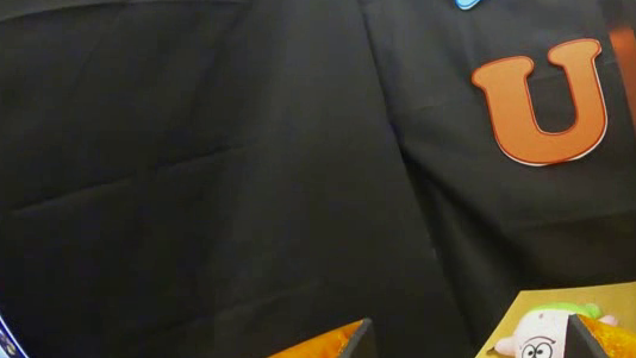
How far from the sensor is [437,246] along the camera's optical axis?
3.165ft

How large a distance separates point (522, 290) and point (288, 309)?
1.874 ft

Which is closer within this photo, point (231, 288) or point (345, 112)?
point (231, 288)

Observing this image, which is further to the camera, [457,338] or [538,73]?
[457,338]

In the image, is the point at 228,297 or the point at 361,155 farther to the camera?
the point at 361,155

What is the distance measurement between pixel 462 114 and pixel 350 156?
294 mm

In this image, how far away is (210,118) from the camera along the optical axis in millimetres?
750

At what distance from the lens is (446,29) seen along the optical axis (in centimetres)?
83.3

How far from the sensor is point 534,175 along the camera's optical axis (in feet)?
2.436

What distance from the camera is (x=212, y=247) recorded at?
72.2 centimetres

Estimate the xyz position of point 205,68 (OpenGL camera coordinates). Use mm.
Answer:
(-257, 247, -751)

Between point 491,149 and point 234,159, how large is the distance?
0.582 metres

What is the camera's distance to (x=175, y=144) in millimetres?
707

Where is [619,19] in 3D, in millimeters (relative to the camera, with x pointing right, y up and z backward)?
(305, 202, -272)

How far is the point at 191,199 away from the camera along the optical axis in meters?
0.712

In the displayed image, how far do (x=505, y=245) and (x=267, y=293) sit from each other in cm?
58.3

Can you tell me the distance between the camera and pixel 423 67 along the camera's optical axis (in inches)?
34.90

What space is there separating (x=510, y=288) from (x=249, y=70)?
0.881 meters

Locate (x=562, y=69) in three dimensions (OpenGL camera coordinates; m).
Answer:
(0.508, 0.275, -0.649)

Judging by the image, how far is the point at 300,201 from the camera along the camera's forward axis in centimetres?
83.6

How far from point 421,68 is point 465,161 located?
0.293m
